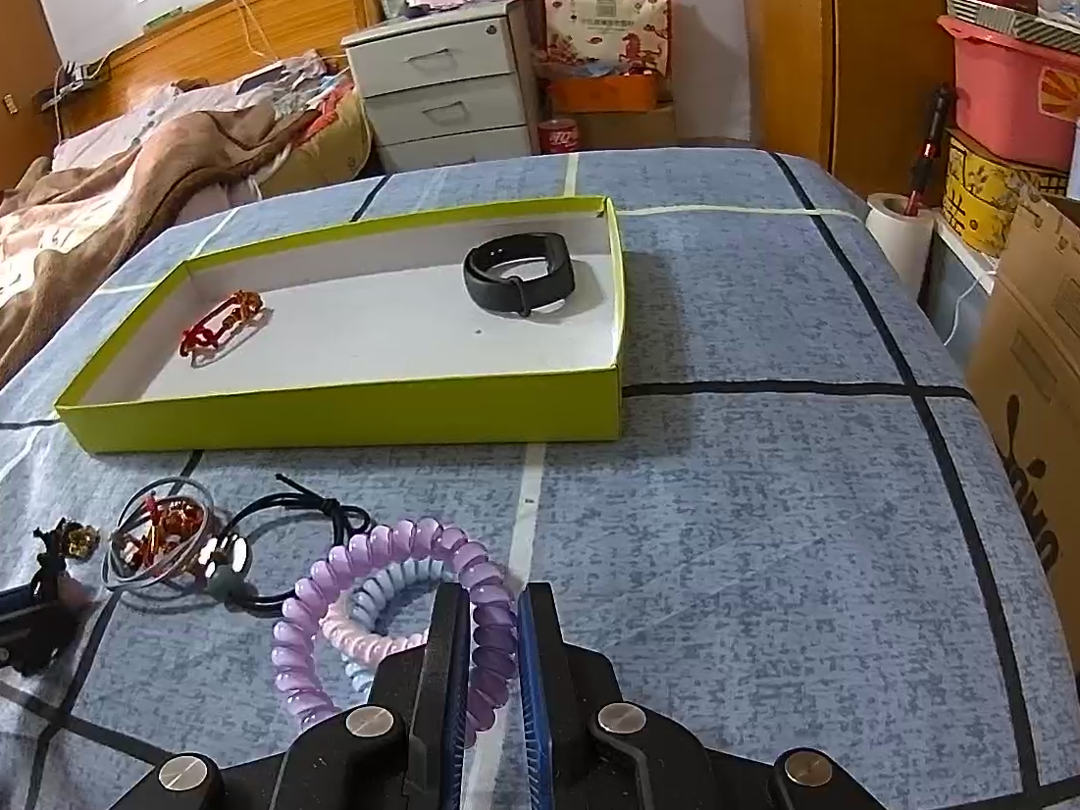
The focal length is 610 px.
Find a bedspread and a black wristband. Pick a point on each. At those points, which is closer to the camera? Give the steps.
Bedspread: pixel (794, 552), depth ~ 16.7 cm
Black wristband: pixel (510, 295), depth ~ 27.1 cm
Depths: 16.7 < 27.1
Closer: bedspread
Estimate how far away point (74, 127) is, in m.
1.743
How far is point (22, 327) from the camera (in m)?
0.631
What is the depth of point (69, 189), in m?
1.344
